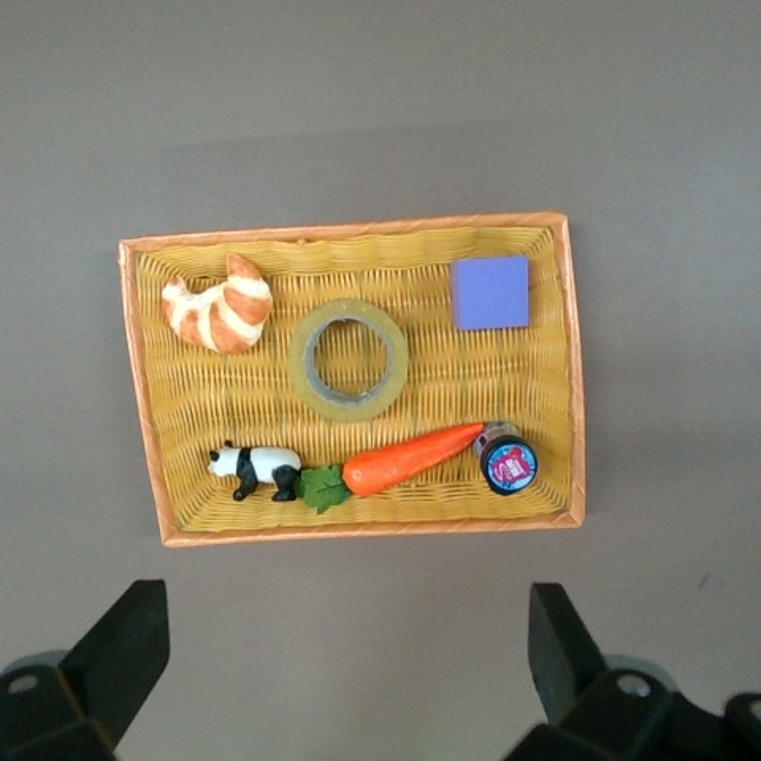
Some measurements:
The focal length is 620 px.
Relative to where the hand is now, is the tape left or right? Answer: Left
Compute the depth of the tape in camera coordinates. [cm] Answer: ~57.2 cm
